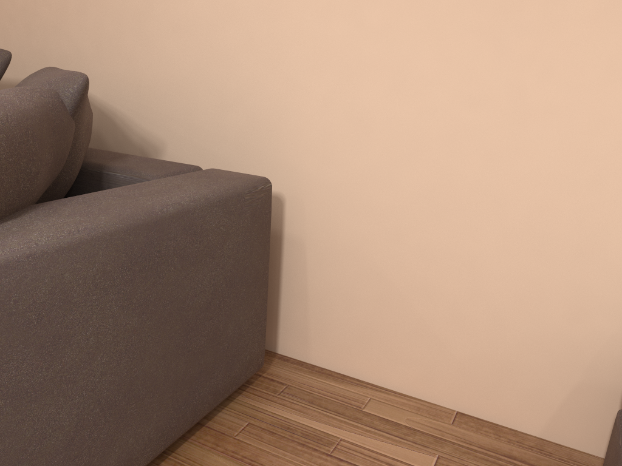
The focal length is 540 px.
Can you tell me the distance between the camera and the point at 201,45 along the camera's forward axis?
1.99 metres

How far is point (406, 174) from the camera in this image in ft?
5.75

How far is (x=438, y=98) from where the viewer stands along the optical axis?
1.65m

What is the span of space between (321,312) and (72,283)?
3.58 feet

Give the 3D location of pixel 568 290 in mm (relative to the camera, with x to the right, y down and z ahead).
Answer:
(769, 172, 1610)

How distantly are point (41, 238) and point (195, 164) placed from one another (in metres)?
1.14

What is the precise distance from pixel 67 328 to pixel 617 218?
56.4 inches

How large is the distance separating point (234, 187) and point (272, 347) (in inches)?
33.2

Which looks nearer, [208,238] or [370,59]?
[208,238]

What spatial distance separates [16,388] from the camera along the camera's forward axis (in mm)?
1012

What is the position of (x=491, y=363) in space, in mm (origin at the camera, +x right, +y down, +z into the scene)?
(594, 428, 1770)

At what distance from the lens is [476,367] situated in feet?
5.90

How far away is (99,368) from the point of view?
1195mm

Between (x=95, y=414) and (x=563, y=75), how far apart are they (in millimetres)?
1477

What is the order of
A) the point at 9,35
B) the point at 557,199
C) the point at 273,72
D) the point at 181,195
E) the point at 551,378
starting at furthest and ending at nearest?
the point at 9,35 → the point at 273,72 → the point at 551,378 → the point at 557,199 → the point at 181,195

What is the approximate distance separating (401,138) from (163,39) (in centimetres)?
102

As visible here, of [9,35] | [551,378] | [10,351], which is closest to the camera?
[10,351]

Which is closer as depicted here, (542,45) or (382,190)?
(542,45)

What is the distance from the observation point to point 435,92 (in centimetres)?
165

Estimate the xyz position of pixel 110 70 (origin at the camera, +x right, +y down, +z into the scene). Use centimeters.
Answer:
(-82, -67, 222)

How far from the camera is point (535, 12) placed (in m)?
1.48

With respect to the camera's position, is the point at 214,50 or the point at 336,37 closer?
the point at 336,37

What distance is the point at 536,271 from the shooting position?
1.64m
